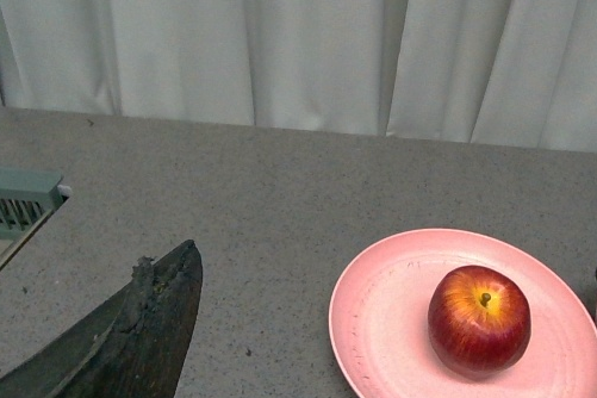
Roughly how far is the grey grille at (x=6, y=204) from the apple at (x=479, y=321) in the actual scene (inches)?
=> Around 22.9in.
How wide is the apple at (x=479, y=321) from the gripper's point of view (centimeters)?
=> The apple at (x=479, y=321): about 7.6cm.
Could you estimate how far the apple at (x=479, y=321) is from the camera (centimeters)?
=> Somewhere near 34.4cm.
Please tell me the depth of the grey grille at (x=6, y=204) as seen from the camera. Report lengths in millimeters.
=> About 589mm.
